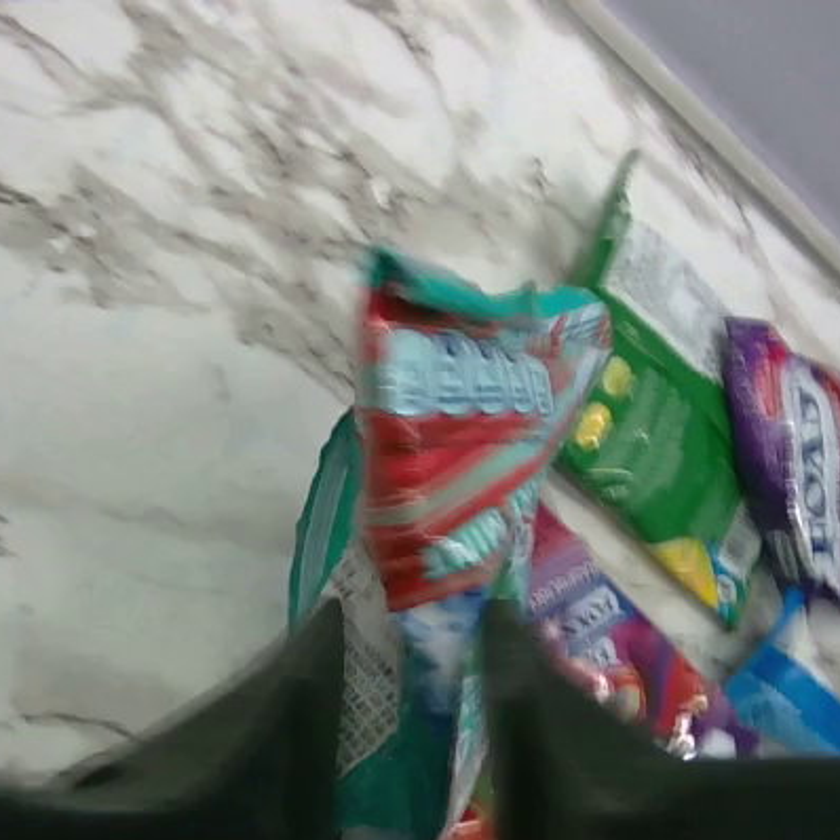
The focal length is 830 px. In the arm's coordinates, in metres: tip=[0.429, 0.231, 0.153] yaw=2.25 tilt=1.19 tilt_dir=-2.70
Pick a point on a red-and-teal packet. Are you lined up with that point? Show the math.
Red-and-teal packet: at (459, 454)
Where the gripper would land if it went straight down: (413, 612)
Error right in the image ≈ -0.011 m, ignoring height (the point only appears right of the landing spot because of the viewpoint)
Error up in the image ≈ 0.019 m
Image right, in the arm's axes = (cos(yaw), sin(yaw)) = (cos(2.25), sin(2.25)) = (-0.628, 0.778)
Image up, in the arm's axes = (-sin(yaw), cos(yaw)) = (-0.778, -0.628)
Move = error right · image right + error up · image up = -0.011 · (-0.628, 0.778) + 0.019 · (-0.778, -0.628) = (-0.008, -0.020) m
Target = tip + move = (0.429, 0.231) + (-0.008, -0.020) = (0.421, 0.211) m
Length of the move = √((-0.008)² + (-0.020)²) = 0.022 m
Lined up (within 0.02 m)? 0.022 ≥ 0.02, so no
